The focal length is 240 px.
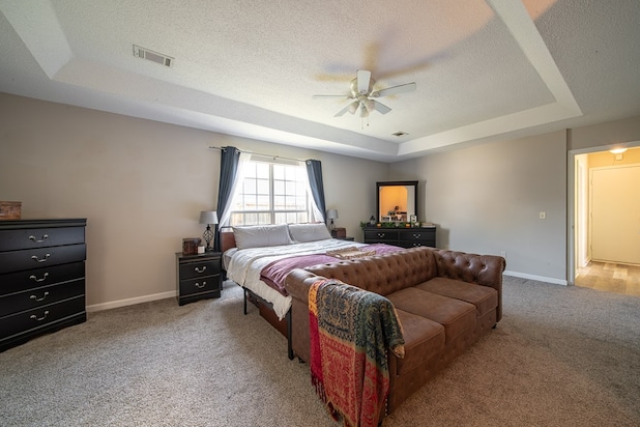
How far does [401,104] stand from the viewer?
3.44 meters

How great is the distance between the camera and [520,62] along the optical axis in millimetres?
2413

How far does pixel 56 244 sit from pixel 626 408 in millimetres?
4984

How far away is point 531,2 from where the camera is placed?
5.11 feet

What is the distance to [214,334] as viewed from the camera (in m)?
2.59

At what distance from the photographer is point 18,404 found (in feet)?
5.44

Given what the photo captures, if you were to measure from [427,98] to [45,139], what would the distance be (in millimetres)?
4772

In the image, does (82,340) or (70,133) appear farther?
(70,133)

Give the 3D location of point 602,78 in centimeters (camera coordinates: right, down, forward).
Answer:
(286, -137, 241)

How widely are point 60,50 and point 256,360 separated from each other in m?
3.34

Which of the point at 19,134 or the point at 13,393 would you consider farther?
the point at 19,134

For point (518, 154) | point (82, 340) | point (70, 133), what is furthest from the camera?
point (518, 154)

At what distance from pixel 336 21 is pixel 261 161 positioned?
295 centimetres

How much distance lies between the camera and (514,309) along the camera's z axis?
120 inches

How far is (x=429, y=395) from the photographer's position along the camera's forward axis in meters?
1.70

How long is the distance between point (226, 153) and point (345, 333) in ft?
11.7

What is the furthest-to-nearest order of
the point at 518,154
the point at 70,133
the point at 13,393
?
the point at 518,154
the point at 70,133
the point at 13,393

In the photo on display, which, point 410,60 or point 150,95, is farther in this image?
point 150,95

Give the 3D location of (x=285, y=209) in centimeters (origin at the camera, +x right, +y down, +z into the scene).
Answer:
(-71, -8, 494)

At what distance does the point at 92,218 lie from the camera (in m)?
3.14

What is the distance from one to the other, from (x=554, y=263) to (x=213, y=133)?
241 inches

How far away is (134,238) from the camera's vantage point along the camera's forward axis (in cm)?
340

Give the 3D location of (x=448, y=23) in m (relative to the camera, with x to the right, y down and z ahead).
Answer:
(1.03, -1.51, 1.90)
